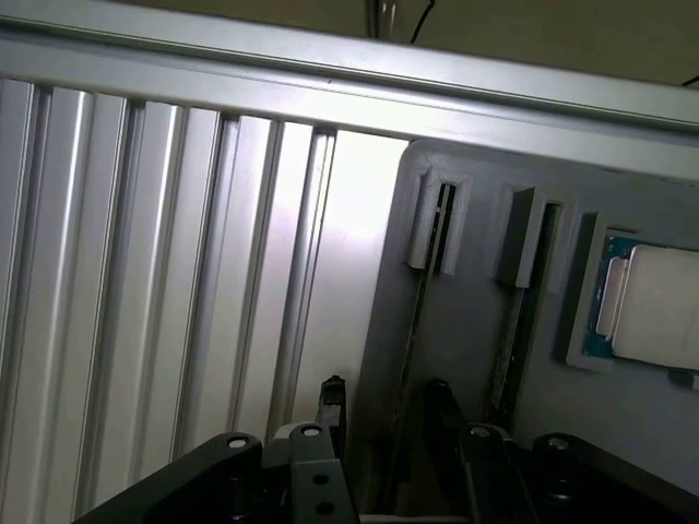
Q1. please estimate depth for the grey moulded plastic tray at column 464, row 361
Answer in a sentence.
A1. The camera depth at the grey moulded plastic tray at column 464, row 361 is 0.169 meters.

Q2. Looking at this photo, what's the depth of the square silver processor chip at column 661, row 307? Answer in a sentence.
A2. The z-distance from the camera to the square silver processor chip at column 661, row 307 is 0.152 meters.

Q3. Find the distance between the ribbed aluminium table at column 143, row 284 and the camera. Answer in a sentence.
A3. The camera depth at the ribbed aluminium table at column 143, row 284 is 0.179 meters.

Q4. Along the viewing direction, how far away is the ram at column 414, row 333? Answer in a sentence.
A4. The distance from the camera to the ram at column 414, row 333 is 0.167 meters.

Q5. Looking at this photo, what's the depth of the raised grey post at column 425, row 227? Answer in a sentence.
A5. The raised grey post at column 425, row 227 appears at a camera distance of 0.154 meters.

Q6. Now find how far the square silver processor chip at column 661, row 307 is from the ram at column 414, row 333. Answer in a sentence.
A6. The estimated distance from the square silver processor chip at column 661, row 307 to the ram at column 414, row 333 is 0.088 meters.

